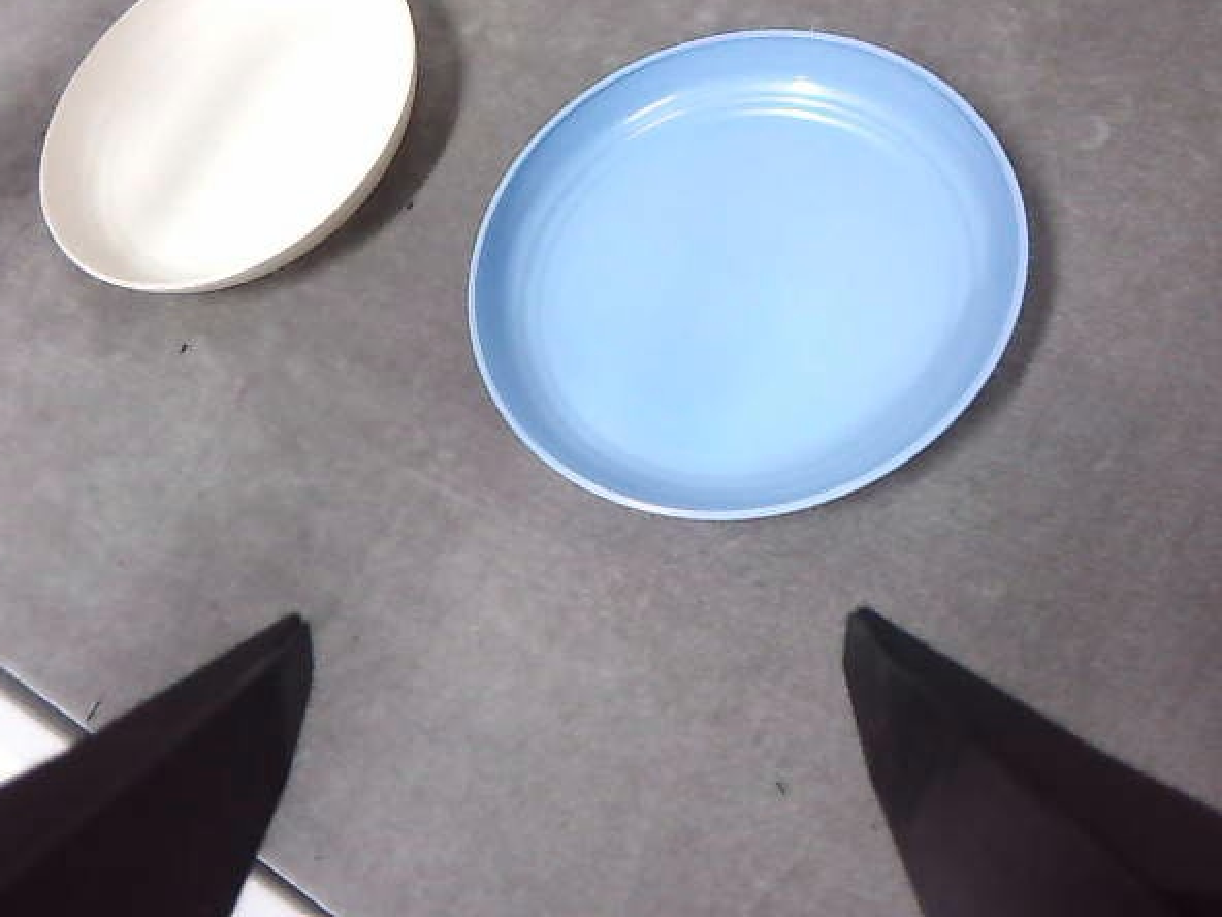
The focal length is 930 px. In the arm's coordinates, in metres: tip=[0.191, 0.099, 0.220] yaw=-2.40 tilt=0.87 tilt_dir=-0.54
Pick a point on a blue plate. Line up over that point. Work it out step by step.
Blue plate: at (750, 271)
Going straight down, the gripper lands at: (777, 778)
Gap right in the image ≈ 0.007 m (measured in the arm's xy plane; from this camera angle, the point appears left of the landing spot)
Gap up in the image ≈ 0.181 m
Image right, in the arm's axes = (cos(yaw), sin(yaw)) = (cos(-2.40), sin(-2.40)) = (-0.737, -0.675)
Image up, in the arm's axes = (-sin(yaw), cos(yaw)) = (0.675, -0.737)
Move = gap right * image right + gap up * image up = 0.007 * (-0.737, -0.675) + 0.181 * (0.675, -0.737) = (0.117, -0.138) m
New position = tip + move = (0.191, 0.099) + (0.117, -0.138) = (0.308, -0.039) m
Distance to move = sqrt(0.117^2 + (-0.138)^2) = 0.181 m
Already lined up (within 0.02 m)? 0.181 >= 0.02, so no
